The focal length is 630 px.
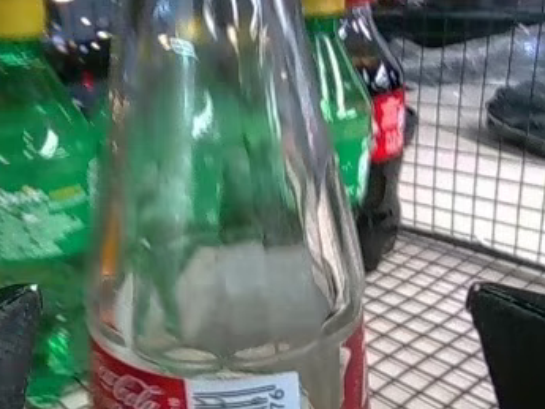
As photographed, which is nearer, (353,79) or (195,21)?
(195,21)

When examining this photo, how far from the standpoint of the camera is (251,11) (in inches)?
3.77

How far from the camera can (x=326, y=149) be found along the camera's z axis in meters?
0.103

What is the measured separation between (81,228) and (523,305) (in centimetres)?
17.2

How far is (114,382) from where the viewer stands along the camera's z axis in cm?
9.5

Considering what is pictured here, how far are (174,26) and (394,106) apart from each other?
278mm

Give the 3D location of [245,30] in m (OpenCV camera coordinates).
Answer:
(-0.004, -0.026, 0.096)

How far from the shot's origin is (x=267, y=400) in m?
0.093

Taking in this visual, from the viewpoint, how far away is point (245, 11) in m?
0.095

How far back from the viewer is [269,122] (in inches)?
3.83

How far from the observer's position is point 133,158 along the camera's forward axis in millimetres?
96

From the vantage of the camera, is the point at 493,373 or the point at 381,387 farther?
the point at 381,387

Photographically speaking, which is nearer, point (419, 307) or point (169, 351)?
point (169, 351)

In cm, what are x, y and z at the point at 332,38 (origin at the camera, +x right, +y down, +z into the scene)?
(2.6, -7.3, 28.9)

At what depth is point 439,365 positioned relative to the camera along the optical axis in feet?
0.931

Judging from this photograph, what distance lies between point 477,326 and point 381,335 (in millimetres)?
210

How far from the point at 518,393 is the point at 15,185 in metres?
0.175

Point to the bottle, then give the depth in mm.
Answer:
(226, 354), 92 mm
